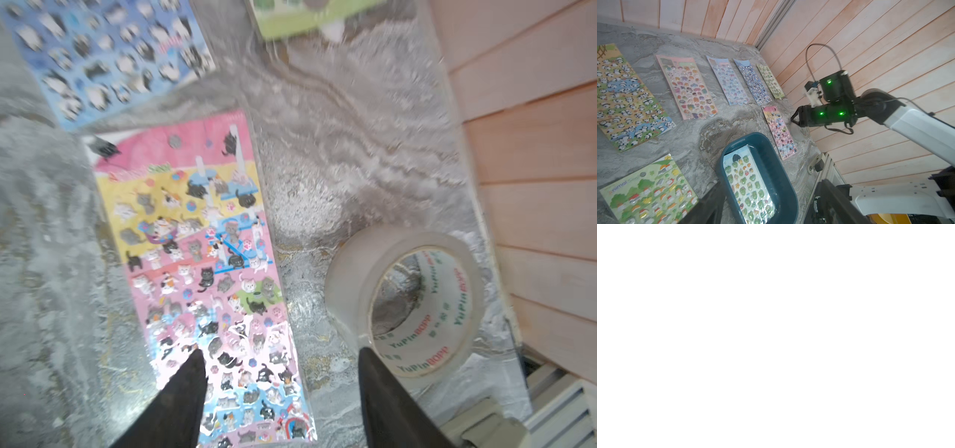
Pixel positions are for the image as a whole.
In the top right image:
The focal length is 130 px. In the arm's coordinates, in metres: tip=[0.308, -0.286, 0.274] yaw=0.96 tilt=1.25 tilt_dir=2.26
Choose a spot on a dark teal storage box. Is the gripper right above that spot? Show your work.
Dark teal storage box: at (777, 164)
Going straight down, the gripper lands at: (693, 209)
Offset right in the image ≈ 0.181 m
Offset up in the image ≈ 0.107 m
Image right, in the arm's axes = (cos(yaw), sin(yaw)) = (cos(0.96), sin(0.96)) = (0.574, 0.819)
Image up, in the arm's axes = (-sin(yaw), cos(yaw)) = (-0.819, 0.574)
Move = offset right · image right + offset up · image up = 0.181 · (0.574, 0.819) + 0.107 · (-0.819, 0.574) = (0.016, 0.210) m
Target = tip + move = (0.308, -0.286) + (0.016, 0.210) = (0.324, -0.076) m
Length of the move = √(0.016² + 0.210²) = 0.211 m
Lined up (within 0.02 m)? 0.211 ≥ 0.02, so no
